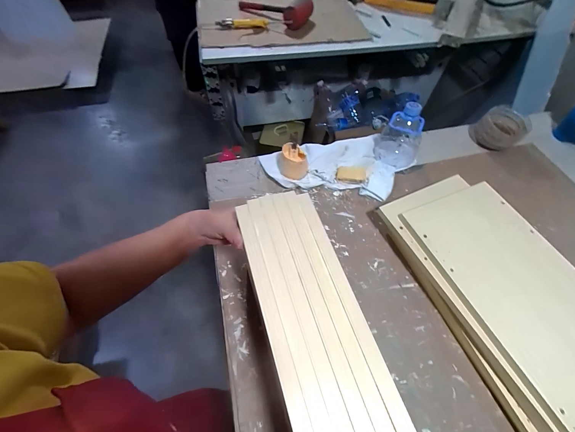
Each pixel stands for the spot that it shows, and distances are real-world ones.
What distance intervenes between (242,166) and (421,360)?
498mm

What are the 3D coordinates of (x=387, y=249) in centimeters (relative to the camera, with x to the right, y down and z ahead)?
(19.3, 6.4, 50.4)

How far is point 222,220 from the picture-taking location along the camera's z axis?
0.330 meters

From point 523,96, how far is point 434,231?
1307mm

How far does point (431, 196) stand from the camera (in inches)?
19.35

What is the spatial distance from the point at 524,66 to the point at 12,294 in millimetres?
1795

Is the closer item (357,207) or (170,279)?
(357,207)

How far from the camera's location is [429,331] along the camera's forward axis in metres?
0.430

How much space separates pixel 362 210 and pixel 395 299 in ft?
0.607

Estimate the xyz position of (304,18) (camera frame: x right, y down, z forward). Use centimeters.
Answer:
(6.3, -74.7, 99.2)

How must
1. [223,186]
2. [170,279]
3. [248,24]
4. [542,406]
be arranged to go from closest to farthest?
[542,406] < [223,186] < [248,24] < [170,279]

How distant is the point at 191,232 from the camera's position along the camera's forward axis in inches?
13.25

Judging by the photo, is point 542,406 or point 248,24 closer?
point 542,406

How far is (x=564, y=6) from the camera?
39.24 inches

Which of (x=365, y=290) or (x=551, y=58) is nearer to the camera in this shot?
(x=365, y=290)

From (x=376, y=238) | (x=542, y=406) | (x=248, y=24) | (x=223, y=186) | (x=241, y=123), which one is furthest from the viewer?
(x=241, y=123)

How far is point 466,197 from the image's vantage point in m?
0.492

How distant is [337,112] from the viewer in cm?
134.2

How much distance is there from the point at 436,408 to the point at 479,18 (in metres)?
1.485

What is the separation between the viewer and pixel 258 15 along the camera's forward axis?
1.093m

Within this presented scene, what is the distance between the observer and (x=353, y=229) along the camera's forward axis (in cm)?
52.6

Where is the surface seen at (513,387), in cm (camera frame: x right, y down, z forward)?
(31.1, 23.6, 36.1)

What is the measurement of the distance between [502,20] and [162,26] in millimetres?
2214
